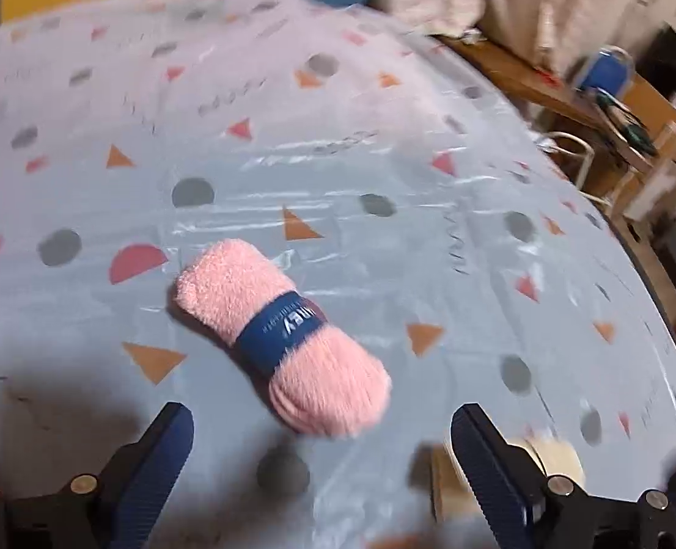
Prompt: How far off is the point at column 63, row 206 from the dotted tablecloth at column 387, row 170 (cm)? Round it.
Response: 26 cm.

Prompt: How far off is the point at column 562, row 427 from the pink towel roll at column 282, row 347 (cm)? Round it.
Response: 22 cm.

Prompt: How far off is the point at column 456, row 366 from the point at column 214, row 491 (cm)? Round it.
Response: 16 cm.

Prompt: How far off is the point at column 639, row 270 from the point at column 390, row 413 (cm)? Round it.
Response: 46 cm.

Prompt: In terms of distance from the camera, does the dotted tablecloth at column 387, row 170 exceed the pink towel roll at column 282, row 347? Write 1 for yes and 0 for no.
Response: 1

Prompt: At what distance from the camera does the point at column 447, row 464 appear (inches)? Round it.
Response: 7 in.

